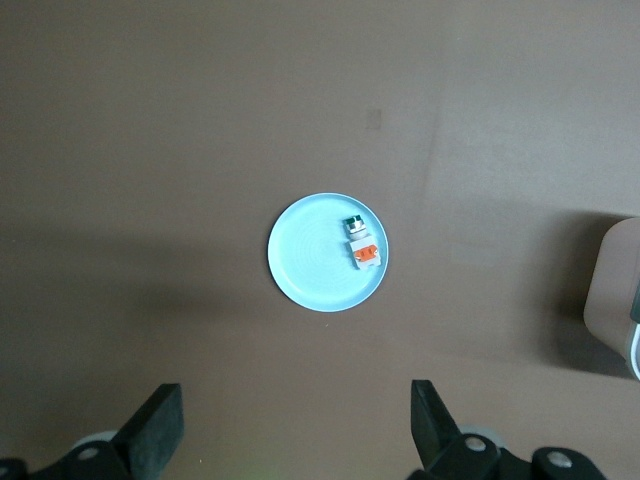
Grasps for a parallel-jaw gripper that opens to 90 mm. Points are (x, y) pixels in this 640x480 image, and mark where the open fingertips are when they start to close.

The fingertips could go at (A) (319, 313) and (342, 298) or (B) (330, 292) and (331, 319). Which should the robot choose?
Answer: B

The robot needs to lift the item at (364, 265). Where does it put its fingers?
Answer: [[344, 254], [393, 257]]

